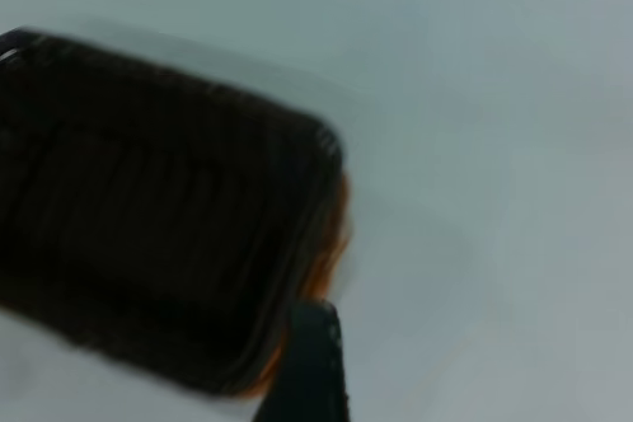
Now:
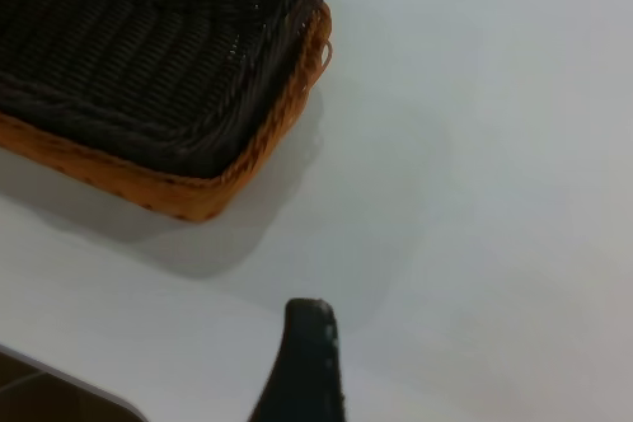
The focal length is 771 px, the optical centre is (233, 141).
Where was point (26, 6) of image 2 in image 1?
[66, 159]
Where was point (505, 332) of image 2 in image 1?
out of view
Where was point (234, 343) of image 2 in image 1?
out of view
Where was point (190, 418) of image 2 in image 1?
out of view
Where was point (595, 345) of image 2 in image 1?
out of view
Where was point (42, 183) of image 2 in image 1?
hidden
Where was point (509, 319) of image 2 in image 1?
out of view
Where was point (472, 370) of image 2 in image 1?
out of view
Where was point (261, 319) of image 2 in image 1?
out of view
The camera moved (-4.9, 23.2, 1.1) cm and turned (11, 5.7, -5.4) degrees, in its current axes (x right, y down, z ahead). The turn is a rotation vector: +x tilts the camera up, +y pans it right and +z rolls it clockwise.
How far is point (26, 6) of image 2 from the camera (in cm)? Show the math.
In image 1: (66, 159)
Lens distortion: small
Corrected for the turn = (66, 159) rotated by (-11, -5.7, 5.4) degrees = (-29, 292)
Shift in y = 292 - 6 = 286 px
Pixels from centre = 292 - 141 = 151 px
Depth = (focal length * move down - pixels from centre * move ahead) / shift = (771 * 23.2 - 151 * 1.1) / 286 = (17887.2 - 166.1) / 286 = 17721.1 / 286 = 62.0 cm
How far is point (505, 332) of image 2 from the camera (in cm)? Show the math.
In image 1: out of view, so can't triangulate
Depth by eye ~ 49.2 cm
